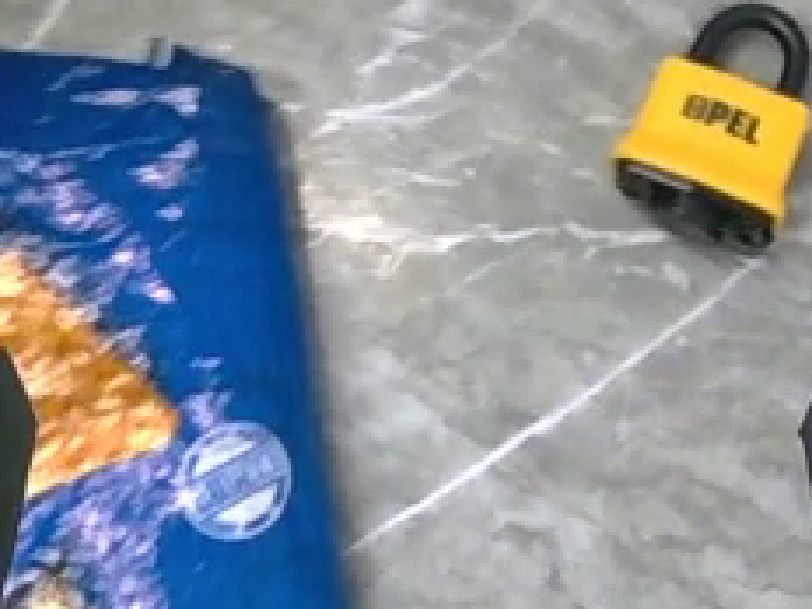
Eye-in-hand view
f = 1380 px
The true length of the padlock near (708, 152), not its pixel size, is 6.9 cm.
The padlock near (708, 152) is roughly 4.4 cm across.
The padlock near (708, 152) appears at a camera distance of 37.1 cm.
